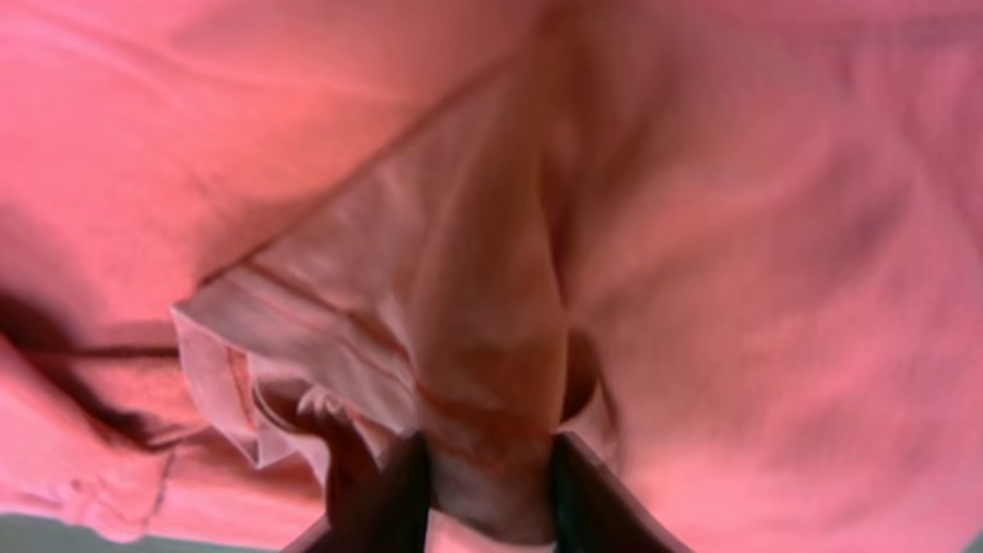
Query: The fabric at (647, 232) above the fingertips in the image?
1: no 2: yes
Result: 2
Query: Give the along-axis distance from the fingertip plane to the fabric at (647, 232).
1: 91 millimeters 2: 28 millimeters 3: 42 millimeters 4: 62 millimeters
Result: 2
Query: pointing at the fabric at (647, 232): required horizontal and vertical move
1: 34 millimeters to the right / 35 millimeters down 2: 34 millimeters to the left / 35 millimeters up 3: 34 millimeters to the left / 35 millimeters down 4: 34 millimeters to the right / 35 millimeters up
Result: 4
